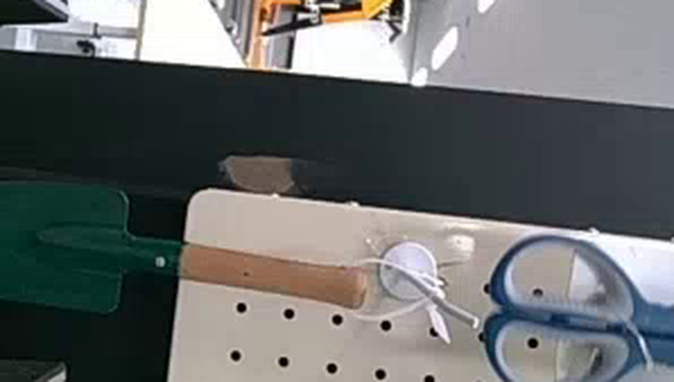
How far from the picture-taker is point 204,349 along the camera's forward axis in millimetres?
248

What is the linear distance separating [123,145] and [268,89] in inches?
3.58

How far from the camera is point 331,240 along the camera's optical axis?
240 mm

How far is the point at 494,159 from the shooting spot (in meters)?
0.274

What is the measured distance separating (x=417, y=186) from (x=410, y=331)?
0.255ft

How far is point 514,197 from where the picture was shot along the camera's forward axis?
0.895ft

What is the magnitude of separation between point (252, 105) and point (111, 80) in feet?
0.283

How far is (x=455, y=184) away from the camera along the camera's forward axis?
0.273 metres

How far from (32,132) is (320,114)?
172 millimetres

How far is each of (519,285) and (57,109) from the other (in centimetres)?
27.0

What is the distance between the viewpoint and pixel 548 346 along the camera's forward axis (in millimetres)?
235

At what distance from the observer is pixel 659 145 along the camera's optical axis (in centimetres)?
27.5

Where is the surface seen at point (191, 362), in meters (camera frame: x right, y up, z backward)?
(-0.076, -0.089, -0.248)

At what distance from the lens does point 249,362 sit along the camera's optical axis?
0.247 meters

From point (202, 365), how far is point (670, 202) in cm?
26.1

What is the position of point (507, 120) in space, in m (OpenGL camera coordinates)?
(0.093, 0.039, -0.276)

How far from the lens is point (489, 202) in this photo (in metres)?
0.273

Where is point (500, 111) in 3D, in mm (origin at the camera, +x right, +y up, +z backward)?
(90, 44, -277)
